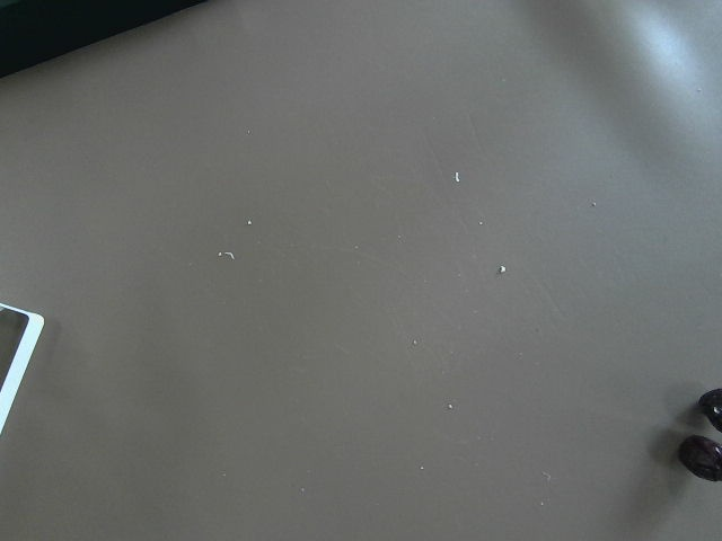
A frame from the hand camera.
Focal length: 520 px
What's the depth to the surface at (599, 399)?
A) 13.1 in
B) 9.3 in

A

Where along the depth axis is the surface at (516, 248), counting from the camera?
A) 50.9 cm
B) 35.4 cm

B

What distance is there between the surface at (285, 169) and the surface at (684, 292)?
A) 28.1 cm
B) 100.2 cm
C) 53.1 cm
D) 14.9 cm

A

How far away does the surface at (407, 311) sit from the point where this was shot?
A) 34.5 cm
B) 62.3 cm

A

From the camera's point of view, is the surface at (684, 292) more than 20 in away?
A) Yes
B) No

B

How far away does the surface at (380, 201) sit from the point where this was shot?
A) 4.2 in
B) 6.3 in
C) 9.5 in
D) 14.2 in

D

